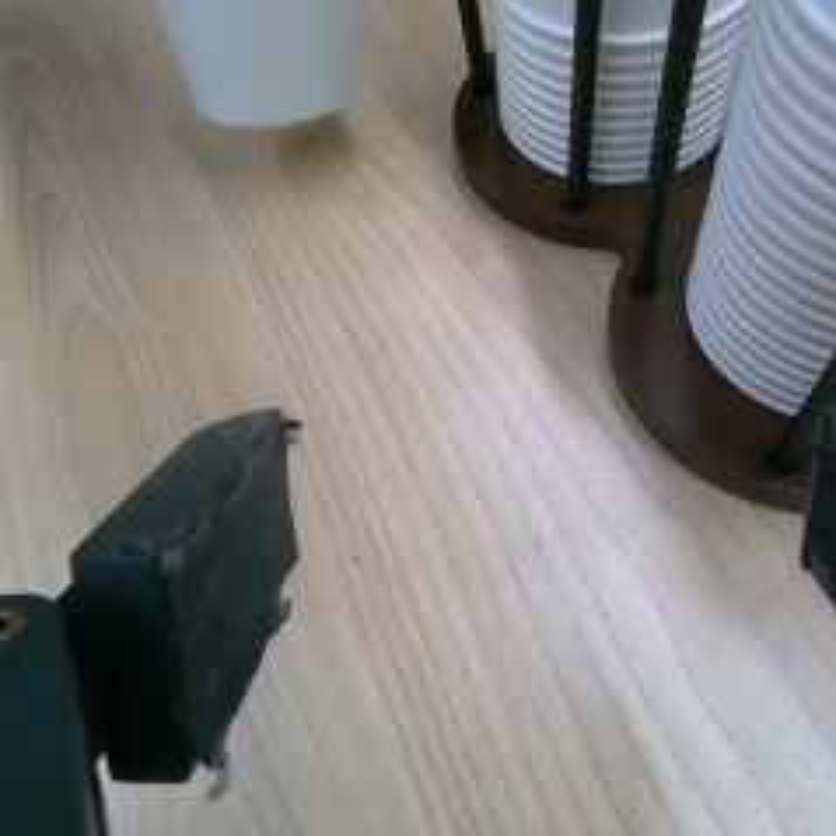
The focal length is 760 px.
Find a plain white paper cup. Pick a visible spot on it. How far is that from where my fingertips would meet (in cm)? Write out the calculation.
Where the fingertips would meet: pixel (548, 460), depth ≈ 11.2 cm
Plain white paper cup: pixel (264, 47), depth ≈ 21.3 cm
Ahead = object depth − fingertip depth = 21.3 − 11.2 = 10.1 cm
Right of the fingertips ≈ -7.2 cm
Down from the fingertips ≈ -11.0 cm
Distance = √(ahead² + right² + down²) = √(10.1² + (-7.2)² + (-11.0)²) = 16.6 cm
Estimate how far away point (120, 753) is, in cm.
7.0
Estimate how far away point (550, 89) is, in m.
0.216
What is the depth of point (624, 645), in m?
0.179
